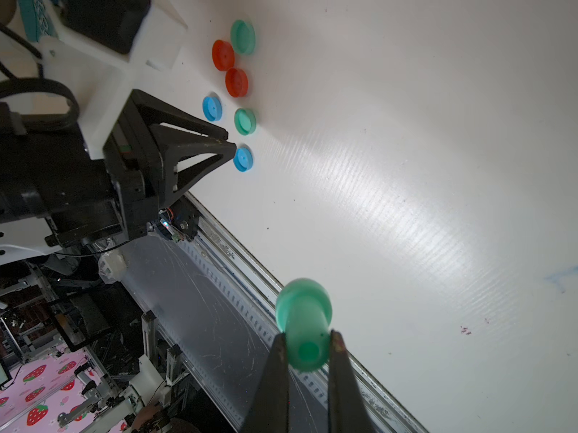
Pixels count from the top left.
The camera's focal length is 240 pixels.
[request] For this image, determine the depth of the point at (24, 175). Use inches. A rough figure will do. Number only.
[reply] 6
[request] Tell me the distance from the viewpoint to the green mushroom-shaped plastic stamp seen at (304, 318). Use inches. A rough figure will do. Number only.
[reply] 4
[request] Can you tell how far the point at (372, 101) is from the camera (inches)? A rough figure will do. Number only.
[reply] 7
